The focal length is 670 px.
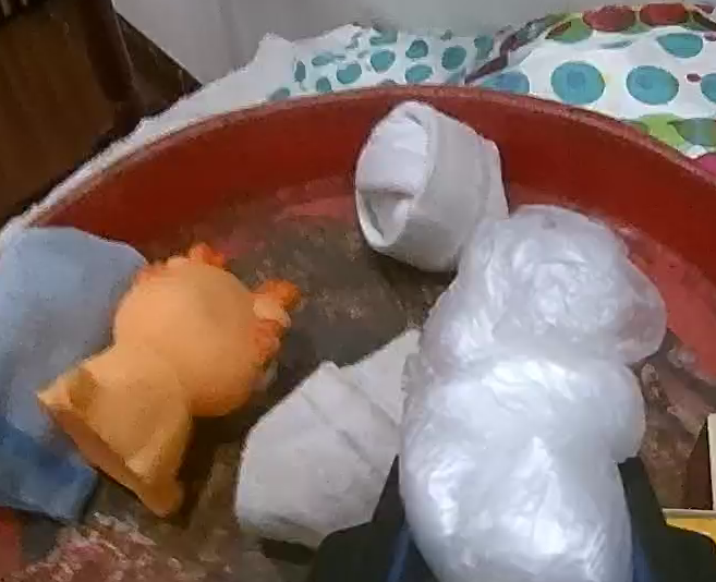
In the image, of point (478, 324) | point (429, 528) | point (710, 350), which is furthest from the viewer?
point (710, 350)

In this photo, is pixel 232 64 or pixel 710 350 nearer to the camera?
pixel 710 350

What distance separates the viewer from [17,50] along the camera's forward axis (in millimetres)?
1955

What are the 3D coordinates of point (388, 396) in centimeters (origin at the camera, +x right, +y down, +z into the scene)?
(0.8, 2.8, 17.8)

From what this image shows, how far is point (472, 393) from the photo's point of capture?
0.347 ft

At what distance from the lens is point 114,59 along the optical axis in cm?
98.4

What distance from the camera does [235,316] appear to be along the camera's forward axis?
0.197 m

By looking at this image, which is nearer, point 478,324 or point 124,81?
point 478,324

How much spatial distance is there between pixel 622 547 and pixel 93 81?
1.861m

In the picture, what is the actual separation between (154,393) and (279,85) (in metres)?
0.497

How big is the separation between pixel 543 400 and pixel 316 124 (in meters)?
0.196

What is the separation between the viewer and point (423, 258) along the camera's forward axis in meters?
0.233

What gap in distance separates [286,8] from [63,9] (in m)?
1.713

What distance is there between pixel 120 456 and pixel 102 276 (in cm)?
7.4

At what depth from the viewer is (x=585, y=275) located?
0.107 meters

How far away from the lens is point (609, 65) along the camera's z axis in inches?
11.43

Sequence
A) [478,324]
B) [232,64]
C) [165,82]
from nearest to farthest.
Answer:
[478,324] → [232,64] → [165,82]

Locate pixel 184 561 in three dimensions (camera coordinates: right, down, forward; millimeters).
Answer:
(-56, 80, 187)

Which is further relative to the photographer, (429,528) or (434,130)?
(434,130)

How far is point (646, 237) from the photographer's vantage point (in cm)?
24.0

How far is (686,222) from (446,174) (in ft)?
0.299

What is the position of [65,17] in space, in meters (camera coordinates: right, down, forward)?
(-1.059, -0.915, 2.038)

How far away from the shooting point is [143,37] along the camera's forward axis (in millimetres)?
1575
